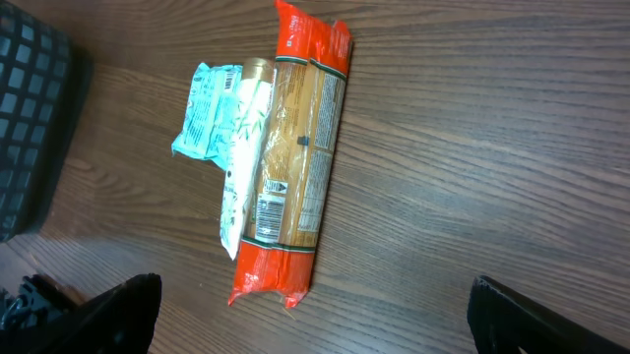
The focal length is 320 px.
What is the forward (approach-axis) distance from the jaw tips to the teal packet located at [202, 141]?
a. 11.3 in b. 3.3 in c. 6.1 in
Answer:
a. 11.3 in
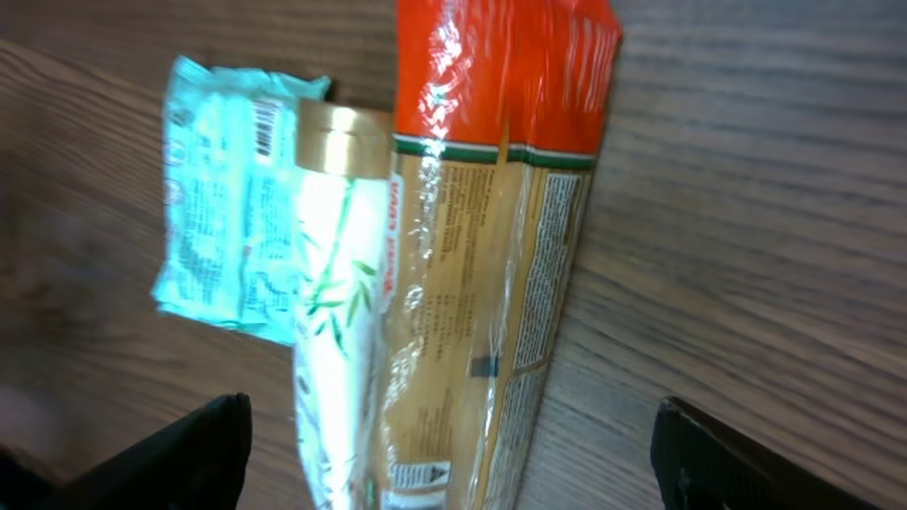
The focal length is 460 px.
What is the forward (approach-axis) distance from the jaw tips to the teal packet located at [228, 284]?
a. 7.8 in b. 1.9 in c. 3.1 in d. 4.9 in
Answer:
d. 4.9 in
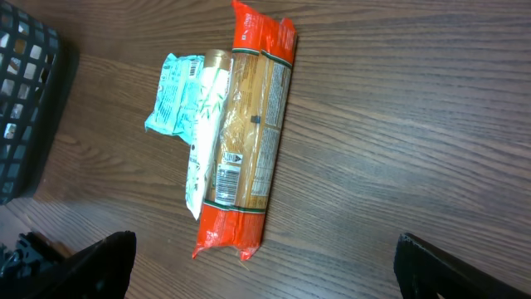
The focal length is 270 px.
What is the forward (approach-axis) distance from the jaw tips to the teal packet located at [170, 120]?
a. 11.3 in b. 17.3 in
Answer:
a. 11.3 in
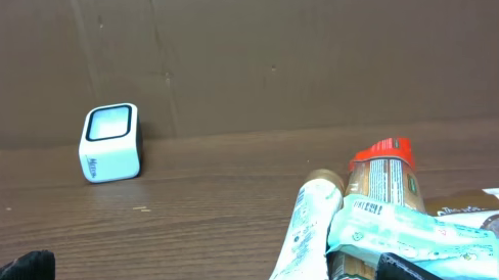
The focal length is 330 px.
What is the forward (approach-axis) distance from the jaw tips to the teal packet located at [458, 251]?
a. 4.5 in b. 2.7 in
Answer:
a. 4.5 in
